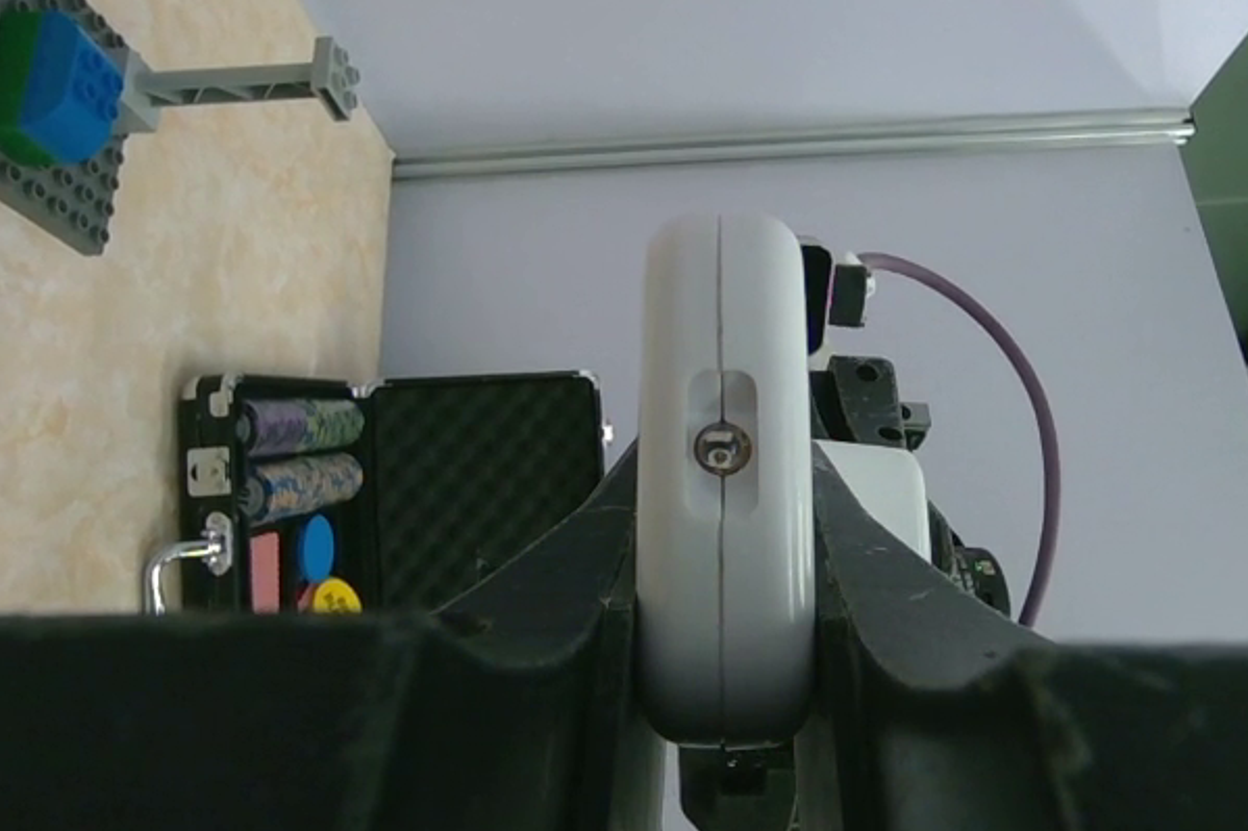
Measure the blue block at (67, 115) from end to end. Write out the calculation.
Physical span ≈ 5.9 cm
Edge pixels: (57, 159), (87, 35)
Span in the image = sqrt((87 - 57)^2 + (159 - 35)^2) = 128 px
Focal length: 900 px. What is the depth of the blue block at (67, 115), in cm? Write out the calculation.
Distance = focal length * physical span / span in the image = 900 * 5.9 / 128 = 41.5 cm
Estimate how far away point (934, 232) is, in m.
1.044
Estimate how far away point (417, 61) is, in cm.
90.1
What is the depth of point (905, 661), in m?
0.069
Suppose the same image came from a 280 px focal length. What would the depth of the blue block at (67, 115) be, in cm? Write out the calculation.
Distance = focal length * physical span / span in the image = 280 * 5.9 / 128 = 12.9 cm
